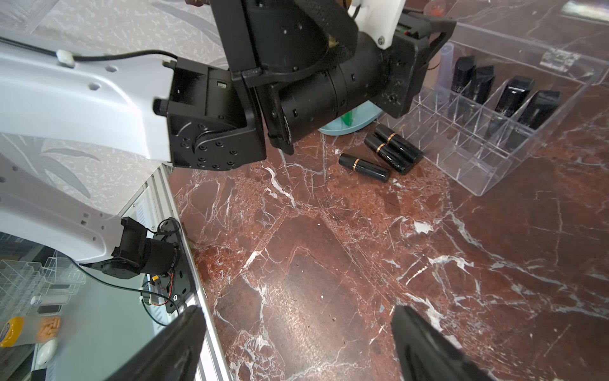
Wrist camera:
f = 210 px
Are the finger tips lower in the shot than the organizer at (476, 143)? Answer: yes
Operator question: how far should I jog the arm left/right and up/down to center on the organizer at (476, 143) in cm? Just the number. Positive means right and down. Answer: 23.0, -1.7
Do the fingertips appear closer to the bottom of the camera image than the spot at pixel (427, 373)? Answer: no
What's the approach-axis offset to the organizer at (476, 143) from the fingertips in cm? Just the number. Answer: 21.3
